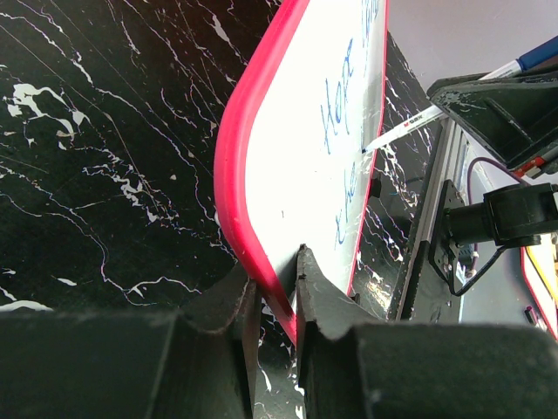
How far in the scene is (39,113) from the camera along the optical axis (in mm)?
210

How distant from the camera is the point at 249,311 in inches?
3.97

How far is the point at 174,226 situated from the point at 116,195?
0.150 ft

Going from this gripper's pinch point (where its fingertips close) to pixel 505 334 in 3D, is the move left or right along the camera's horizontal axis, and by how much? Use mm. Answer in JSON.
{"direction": "right", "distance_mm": 24}

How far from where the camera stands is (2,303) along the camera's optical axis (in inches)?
7.00

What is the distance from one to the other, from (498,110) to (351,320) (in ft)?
0.783

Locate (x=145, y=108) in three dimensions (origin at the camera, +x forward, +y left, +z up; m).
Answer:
(0.260, 0.104, 0.080)

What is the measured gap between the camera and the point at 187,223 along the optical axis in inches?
10.24

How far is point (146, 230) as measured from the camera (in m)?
0.238

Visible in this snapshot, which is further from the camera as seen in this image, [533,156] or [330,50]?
[533,156]

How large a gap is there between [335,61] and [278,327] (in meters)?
0.219

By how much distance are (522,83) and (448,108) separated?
0.047m

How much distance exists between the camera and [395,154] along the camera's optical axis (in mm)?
523

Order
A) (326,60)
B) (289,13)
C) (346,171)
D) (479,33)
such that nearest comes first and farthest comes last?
(289,13), (326,60), (346,171), (479,33)

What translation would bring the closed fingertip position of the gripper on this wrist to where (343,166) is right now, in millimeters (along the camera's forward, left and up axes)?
(71, -43, 49)

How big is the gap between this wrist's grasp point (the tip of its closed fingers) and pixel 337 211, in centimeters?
8.3

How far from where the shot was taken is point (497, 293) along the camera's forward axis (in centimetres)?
66.9

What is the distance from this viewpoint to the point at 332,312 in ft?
0.278

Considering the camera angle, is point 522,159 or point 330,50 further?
point 522,159

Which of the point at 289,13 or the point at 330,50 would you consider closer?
the point at 289,13

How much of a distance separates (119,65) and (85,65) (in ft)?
0.082

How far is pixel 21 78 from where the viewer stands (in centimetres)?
20.8

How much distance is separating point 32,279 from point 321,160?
173mm

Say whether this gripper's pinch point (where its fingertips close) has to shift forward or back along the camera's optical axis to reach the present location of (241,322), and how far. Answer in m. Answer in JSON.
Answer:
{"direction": "back", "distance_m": 0.063}

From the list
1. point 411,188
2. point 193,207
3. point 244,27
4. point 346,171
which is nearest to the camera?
point 346,171

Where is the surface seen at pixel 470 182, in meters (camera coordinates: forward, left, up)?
(0.709, -0.399, 0.063)

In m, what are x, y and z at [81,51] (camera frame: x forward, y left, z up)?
(0.237, 0.140, 0.114)
